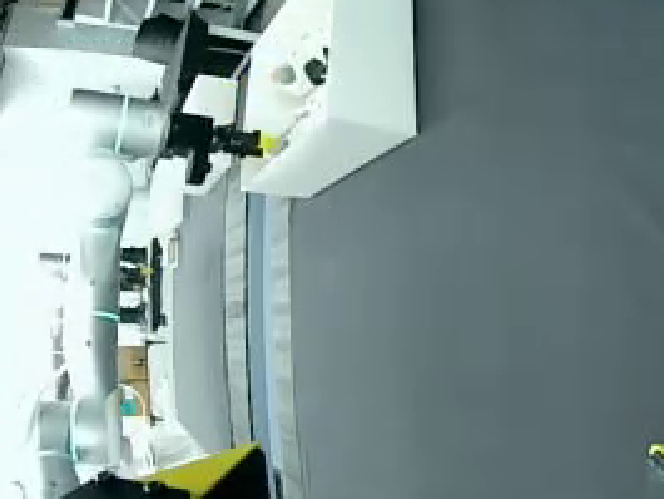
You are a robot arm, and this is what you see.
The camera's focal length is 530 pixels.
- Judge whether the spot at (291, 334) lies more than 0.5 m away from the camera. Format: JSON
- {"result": true}
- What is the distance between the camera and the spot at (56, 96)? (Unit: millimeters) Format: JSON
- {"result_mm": 4408}
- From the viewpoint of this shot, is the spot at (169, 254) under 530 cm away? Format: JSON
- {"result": true}
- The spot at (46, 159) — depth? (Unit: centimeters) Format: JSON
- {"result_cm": 433.9}
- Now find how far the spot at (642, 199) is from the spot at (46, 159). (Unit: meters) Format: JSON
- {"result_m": 5.000}
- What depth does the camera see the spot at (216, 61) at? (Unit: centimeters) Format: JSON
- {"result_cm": 413.5}
